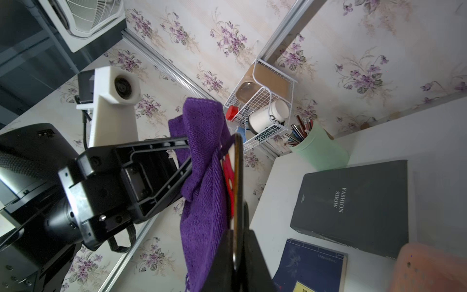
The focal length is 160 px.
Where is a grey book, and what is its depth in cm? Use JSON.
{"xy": [351, 210], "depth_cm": 37.1}
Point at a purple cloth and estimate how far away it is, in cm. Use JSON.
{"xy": [202, 124], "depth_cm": 13.3}
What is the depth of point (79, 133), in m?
0.618
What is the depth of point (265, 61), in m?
0.518
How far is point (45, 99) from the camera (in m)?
0.594
